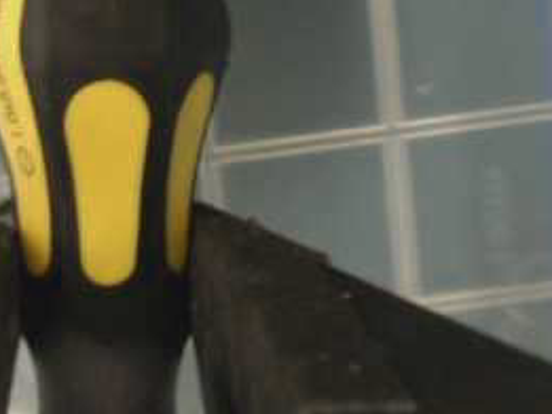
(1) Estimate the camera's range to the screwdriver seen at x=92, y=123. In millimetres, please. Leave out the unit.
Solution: 124
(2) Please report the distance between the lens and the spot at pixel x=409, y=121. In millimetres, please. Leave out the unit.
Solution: 203
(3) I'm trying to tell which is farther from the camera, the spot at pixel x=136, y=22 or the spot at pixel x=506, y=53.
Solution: spot at pixel x=506, y=53
